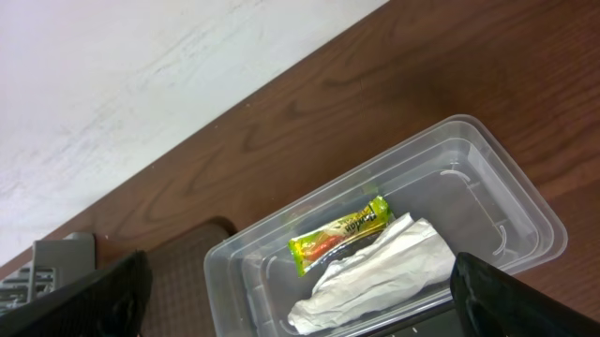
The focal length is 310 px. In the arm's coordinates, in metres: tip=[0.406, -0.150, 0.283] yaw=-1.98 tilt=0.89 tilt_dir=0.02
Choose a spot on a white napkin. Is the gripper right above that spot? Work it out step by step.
White napkin: pixel (369, 281)
Spot straight below the gripper: (415, 279)
Error right in the picture ~ -0.046 m
Error up in the picture ~ -0.002 m
Picture right, in the arm's axes = (cos(yaw), sin(yaw)) = (cos(-1.98), sin(-1.98)) = (-0.398, -0.917)
Picture up, in the arm's axes = (-sin(yaw), cos(yaw)) = (0.917, -0.398)
Move = error right * picture right + error up * picture up = -0.046 * (-0.398, -0.917) + (-0.002) * (0.917, -0.398) = (0.016, 0.043) m
Goal = tip + move = (0.406, -0.150) + (0.016, 0.043) = (0.422, -0.107) m
Length of the move = sqrt(0.016**2 + 0.043**2) = 0.046 m
Lined up (within 0.02 m)? 0.046 >= 0.02, so no
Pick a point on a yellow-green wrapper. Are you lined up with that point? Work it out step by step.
Yellow-green wrapper: pixel (363, 223)
Spot straight below the gripper: (415, 279)
Error right in the picture ~ -0.050 m
Error up in the picture ~ 0.062 m
Picture right, in the arm's axes = (cos(yaw), sin(yaw)) = (cos(-1.98), sin(-1.98)) = (-0.398, -0.917)
Picture up, in the arm's axes = (-sin(yaw), cos(yaw)) = (0.917, -0.398)
Move = error right * picture right + error up * picture up = -0.050 * (-0.398, -0.917) + 0.062 * (0.917, -0.398) = (0.077, 0.021) m
Goal = tip + move = (0.406, -0.150) + (0.077, 0.021) = (0.483, -0.129) m
Length of the move = sqrt(0.077**2 + 0.021**2) = 0.080 m
Lined up (within 0.02 m)? 0.080 >= 0.02, so no
